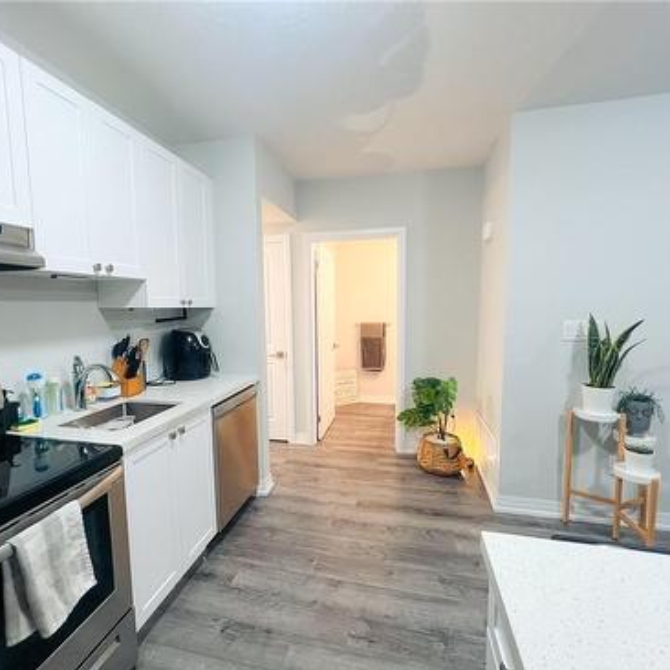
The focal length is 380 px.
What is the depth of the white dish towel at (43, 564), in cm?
100.3
